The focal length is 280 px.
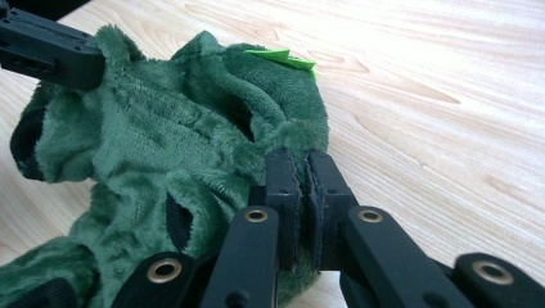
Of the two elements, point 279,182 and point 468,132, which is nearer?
point 279,182

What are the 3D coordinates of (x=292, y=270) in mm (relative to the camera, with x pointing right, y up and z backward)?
(6, -34, -81)

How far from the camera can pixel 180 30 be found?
32.3 centimetres

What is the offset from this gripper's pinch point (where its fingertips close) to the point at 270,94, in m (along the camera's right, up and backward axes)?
(-0.009, 0.033, -0.013)

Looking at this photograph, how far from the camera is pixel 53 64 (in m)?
0.128

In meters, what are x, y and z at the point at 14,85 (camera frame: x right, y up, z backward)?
(-0.295, 0.078, -0.318)

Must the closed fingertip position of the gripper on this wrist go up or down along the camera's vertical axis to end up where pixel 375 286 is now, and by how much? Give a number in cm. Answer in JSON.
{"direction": "down", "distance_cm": 1.9}

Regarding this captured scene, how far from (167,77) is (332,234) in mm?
113

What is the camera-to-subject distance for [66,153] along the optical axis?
0.486ft

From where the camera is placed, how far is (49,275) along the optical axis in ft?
0.477

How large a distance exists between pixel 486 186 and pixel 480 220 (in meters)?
0.023

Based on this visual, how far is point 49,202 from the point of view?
8.49 inches

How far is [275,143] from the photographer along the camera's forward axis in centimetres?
10.0

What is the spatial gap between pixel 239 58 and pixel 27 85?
314 mm

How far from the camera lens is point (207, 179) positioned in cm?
10.4

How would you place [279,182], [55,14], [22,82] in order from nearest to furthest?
[279,182] → [22,82] → [55,14]

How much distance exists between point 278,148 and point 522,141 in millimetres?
177

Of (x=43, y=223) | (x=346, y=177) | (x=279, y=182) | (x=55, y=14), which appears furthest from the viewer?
(x=55, y=14)

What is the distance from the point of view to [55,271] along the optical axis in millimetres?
147

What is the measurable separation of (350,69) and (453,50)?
0.086m

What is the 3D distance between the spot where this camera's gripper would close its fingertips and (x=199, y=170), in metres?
0.038

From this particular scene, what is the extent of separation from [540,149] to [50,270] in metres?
0.294

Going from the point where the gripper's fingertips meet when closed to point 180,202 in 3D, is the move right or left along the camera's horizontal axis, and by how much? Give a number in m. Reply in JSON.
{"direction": "left", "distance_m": 0.040}

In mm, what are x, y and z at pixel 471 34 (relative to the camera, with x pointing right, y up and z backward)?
(172, 104, -240)

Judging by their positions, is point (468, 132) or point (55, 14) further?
point (55, 14)

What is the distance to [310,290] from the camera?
0.152 m

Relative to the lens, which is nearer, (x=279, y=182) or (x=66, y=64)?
(x=279, y=182)
